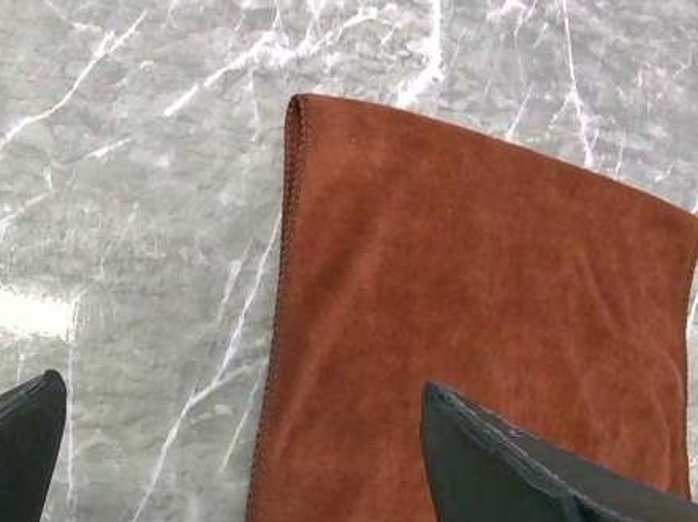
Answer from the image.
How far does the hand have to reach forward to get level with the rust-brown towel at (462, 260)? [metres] 0.181
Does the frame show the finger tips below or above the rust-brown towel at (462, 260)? below
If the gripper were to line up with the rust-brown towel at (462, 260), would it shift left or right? right
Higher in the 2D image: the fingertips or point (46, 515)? the fingertips
